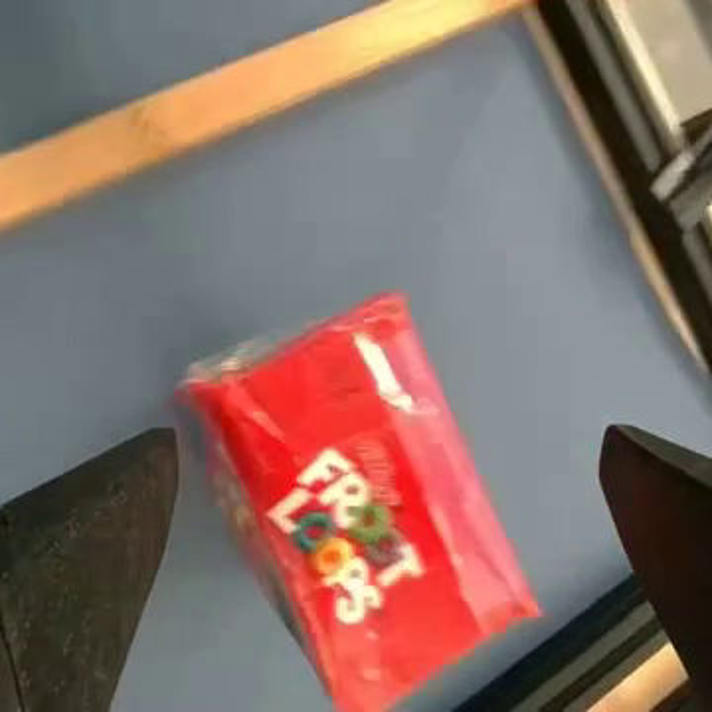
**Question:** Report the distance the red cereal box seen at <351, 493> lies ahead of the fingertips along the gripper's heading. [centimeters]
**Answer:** 1.3 cm

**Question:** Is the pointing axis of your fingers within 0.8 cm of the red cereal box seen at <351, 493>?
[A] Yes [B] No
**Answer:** B

